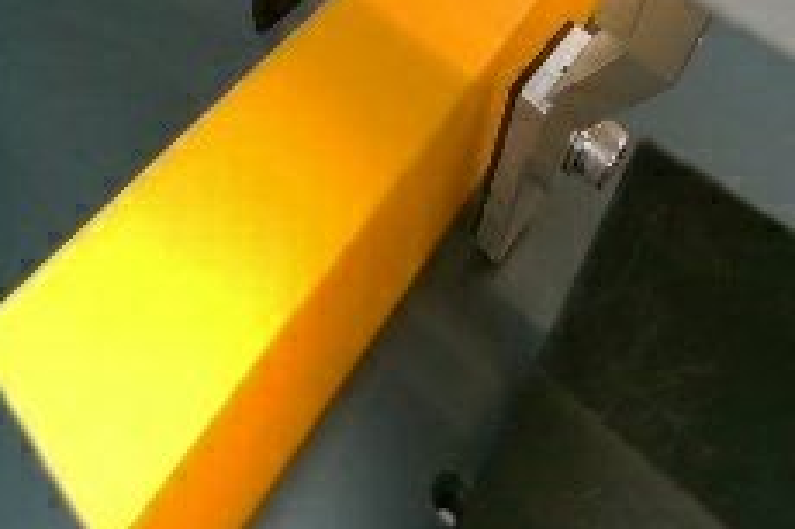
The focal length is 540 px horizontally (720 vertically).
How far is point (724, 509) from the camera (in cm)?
9.6
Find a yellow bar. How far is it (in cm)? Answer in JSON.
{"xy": [174, 357], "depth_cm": 8.0}
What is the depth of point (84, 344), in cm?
8.1
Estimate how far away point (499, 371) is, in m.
0.119
